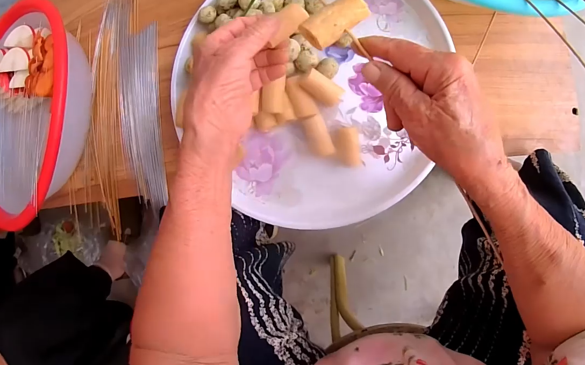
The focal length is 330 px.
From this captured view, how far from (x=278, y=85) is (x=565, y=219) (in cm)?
34.0

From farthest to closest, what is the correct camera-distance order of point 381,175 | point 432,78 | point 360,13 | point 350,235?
point 350,235
point 381,175
point 360,13
point 432,78

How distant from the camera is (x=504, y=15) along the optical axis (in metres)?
0.33

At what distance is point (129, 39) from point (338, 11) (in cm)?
37.3

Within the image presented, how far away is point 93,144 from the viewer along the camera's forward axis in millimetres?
462

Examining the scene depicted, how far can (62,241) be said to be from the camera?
858mm

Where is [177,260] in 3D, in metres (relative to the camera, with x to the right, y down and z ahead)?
(-0.087, 0.057, 0.232)

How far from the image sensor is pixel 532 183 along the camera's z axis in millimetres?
303

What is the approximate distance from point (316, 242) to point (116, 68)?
0.53m

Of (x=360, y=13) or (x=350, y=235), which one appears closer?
(x=360, y=13)

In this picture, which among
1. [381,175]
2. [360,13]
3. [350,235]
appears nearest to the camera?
[360,13]

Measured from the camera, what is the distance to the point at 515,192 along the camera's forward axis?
182mm

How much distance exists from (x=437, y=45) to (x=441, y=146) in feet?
0.75

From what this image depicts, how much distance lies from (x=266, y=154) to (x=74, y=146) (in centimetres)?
33.8

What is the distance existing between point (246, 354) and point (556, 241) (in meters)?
0.29

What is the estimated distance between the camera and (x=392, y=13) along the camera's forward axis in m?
0.36

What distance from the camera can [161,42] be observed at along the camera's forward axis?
43.1 centimetres

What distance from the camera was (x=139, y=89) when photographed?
1.434ft

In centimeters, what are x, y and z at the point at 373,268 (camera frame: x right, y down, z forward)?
(17.8, 19.3, 70.6)

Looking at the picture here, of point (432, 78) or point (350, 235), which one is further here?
point (350, 235)

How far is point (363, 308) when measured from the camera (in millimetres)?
717

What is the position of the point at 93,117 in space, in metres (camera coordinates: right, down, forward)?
(-0.322, -0.104, 0.455)
